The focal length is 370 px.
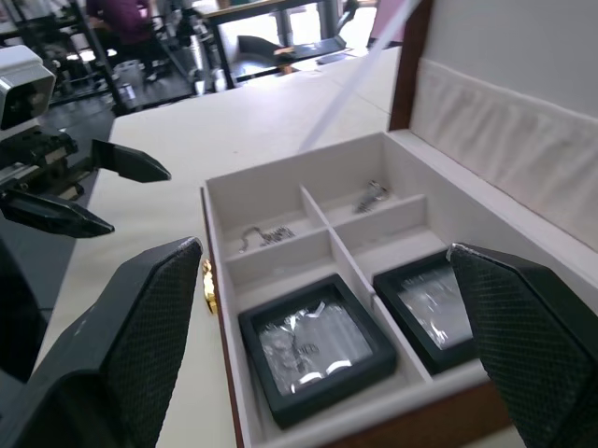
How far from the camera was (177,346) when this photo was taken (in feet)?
0.266

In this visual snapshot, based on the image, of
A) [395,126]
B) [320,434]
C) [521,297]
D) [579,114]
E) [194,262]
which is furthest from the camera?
[395,126]

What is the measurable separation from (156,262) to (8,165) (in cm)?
26.2

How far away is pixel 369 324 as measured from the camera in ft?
0.675

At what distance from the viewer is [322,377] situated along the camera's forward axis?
188mm

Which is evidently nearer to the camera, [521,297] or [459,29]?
[521,297]

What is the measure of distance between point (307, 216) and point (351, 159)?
0.063m

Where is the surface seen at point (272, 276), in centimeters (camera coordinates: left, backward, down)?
(1.9, -27.0, 4.1)

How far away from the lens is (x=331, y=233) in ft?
0.863

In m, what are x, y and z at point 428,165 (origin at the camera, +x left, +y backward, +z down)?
(-0.093, -0.259, -0.040)

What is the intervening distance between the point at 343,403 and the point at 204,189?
185 millimetres

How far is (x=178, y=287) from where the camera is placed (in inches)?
3.30

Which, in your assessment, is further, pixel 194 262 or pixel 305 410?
pixel 305 410

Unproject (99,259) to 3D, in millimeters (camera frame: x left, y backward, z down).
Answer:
(188, -341, 35)

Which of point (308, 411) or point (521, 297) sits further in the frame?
point (308, 411)

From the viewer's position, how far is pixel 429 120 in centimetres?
29.2

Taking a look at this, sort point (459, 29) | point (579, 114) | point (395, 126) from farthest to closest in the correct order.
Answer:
point (395, 126)
point (459, 29)
point (579, 114)

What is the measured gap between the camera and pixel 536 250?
0.595ft

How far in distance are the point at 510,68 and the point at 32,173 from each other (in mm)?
328

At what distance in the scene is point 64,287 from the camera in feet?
1.023

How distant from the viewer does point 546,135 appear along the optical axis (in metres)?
0.195

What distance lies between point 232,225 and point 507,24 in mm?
244

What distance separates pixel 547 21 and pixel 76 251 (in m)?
0.413
